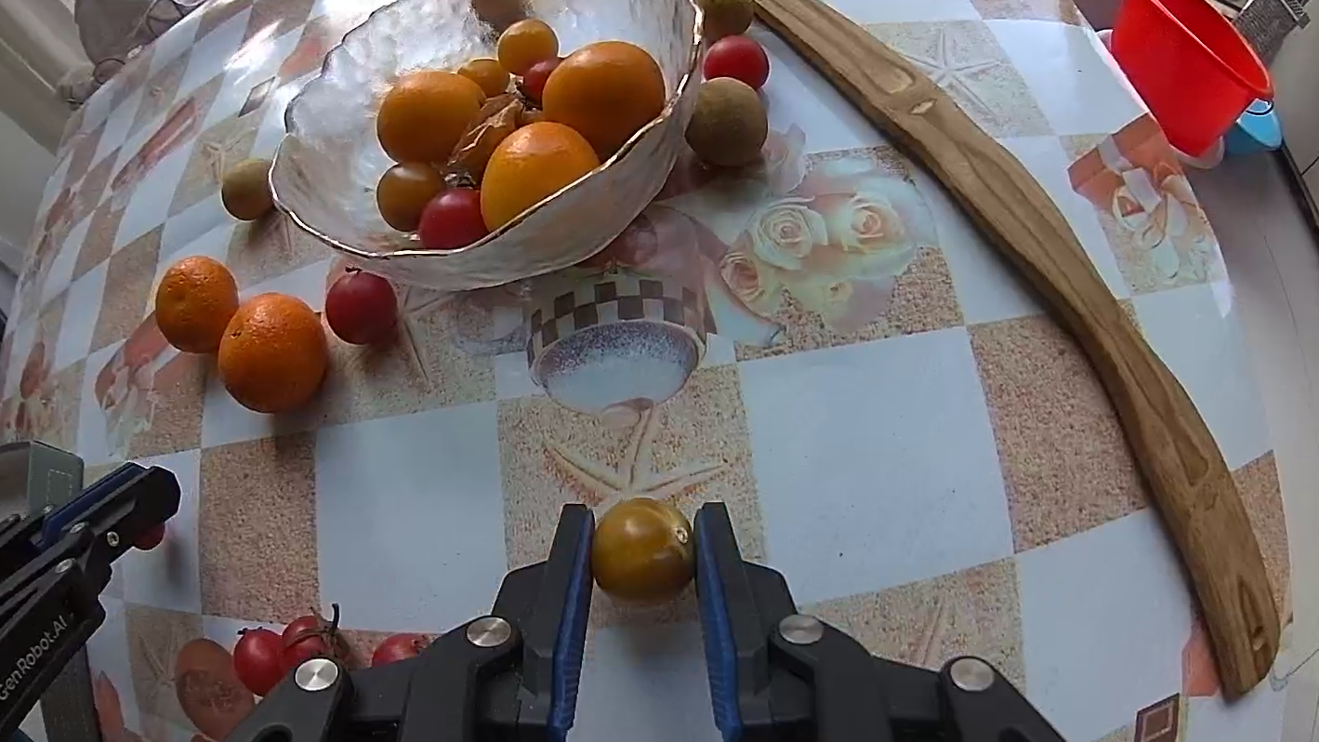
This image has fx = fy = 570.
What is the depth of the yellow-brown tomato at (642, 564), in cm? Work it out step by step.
Actual span ≈ 2.1 cm
Opposite edges: (642, 496), (642, 601)
Span in the image = 601 - 496 = 105 px
Distance from the camera = focal length · actual span / span in the image = 570 · 2.1 / 105 = 11.4 cm
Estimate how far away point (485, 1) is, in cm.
17.0
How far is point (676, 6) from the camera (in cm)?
13.6
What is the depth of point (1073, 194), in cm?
14.2
